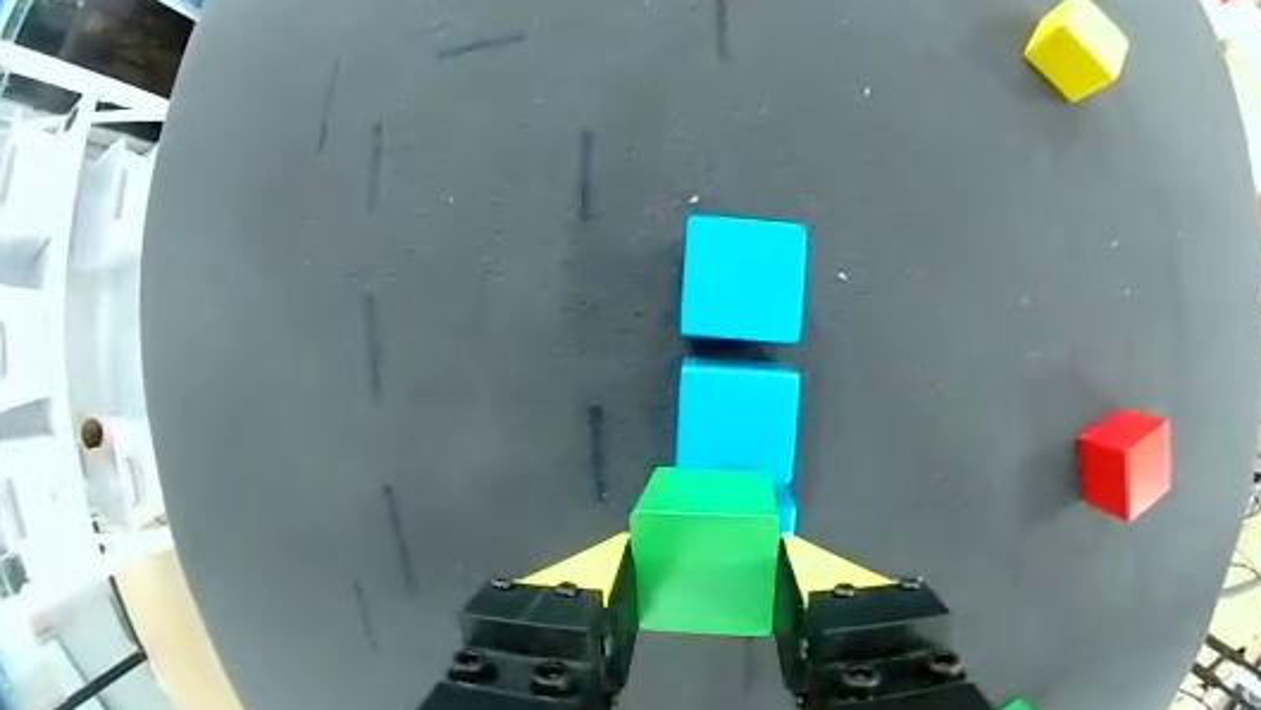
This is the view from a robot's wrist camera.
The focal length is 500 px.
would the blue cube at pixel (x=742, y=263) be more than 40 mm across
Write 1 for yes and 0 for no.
0
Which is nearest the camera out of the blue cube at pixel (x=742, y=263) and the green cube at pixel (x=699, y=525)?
Of the blue cube at pixel (x=742, y=263) and the green cube at pixel (x=699, y=525), the shallower in depth is the green cube.
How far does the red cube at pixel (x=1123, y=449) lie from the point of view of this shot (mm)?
The image puts the red cube at pixel (x=1123, y=449) at a depth of 128 mm.
